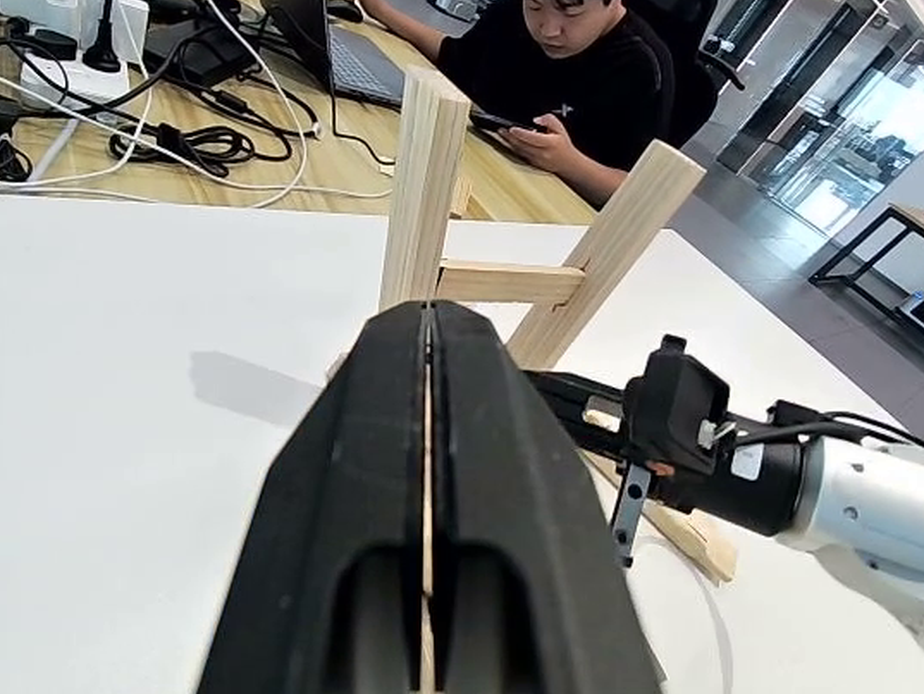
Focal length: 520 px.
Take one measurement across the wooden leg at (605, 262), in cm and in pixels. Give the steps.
Real span ~ 3.7 cm
Edges: (579, 243), (623, 276)
Span in pixels = sqrt((623 - 579)**2 + (276 - 243)**2) = 55 px
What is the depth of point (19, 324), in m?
0.31
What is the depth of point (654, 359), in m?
0.24
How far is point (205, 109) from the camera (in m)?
0.61
